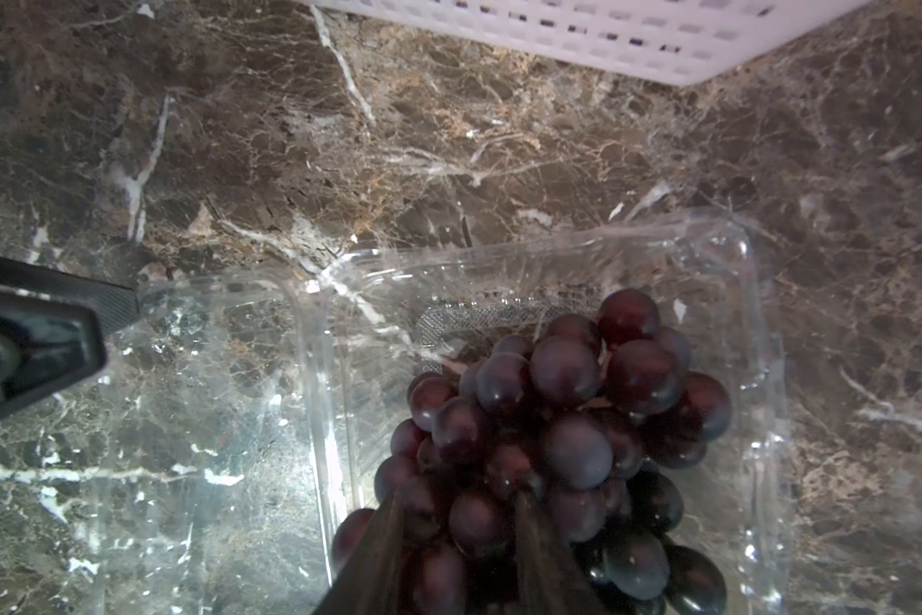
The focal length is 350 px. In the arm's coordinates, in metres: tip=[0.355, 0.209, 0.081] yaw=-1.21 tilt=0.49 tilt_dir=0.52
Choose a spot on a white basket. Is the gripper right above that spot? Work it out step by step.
White basket: pixel (668, 41)
Going straight down, the gripper lands at: (471, 433)
Gap right in the picture ≈ 0.067 m
Gap up in the picture ≈ 0.136 m
Picture right, in the arm's axes = (cos(yaw), sin(yaw)) = (cos(-1.21), sin(-1.21)) = (0.353, -0.936)
Picture up, in the arm's axes = (-sin(yaw), cos(yaw)) = (0.936, 0.353)
Move = gap right × picture right + gap up × picture up = 0.067 × (0.353, -0.936) + 0.136 × (0.936, 0.353) = (0.151, -0.015) m
Goal = tip + move = (0.355, 0.209) + (0.151, -0.015) = (0.506, 0.194) m
Distance to move = √(0.151² + (-0.015)²) = 0.152 m
Lined up (within 0.02 m)? 0.152 ≥ 0.02, so no
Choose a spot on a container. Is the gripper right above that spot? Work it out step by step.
Container: pixel (265, 366)
Going straight down, the gripper lands at: (471, 433)
Gap right in the picture ≈ -0.103 m
Gap up in the picture ≈ 0.029 m
Picture right, in the arm's axes = (cos(yaw), sin(yaw)) = (cos(-1.21), sin(-1.21)) = (0.353, -0.936)
Picture up, in the arm's axes = (-sin(yaw), cos(yaw)) = (0.936, 0.353)
Move = gap right × picture right + gap up × picture up = -0.103 × (0.353, -0.936) + 0.029 × (0.936, 0.353) = (-0.009, 0.107) m
Goal = tip + move = (0.355, 0.209) + (-0.009, 0.107) = (0.346, 0.316) m
Distance to move = √((-0.009)² + 0.107²) = 0.107 m
Lined up (within 0.02 m)? 0.107 ≥ 0.02, so no
